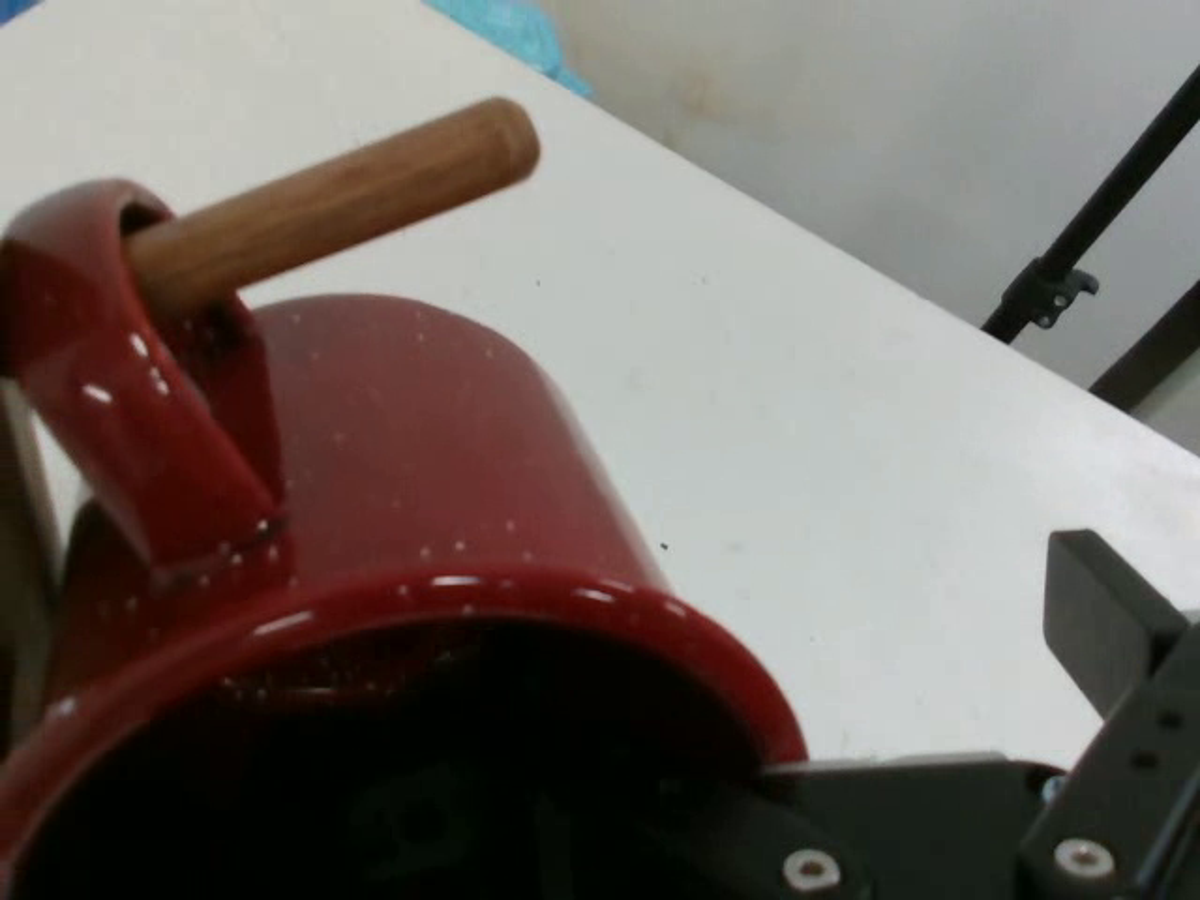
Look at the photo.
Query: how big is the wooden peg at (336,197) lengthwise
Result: 0.045 m
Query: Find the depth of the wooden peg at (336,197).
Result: 0.121 m
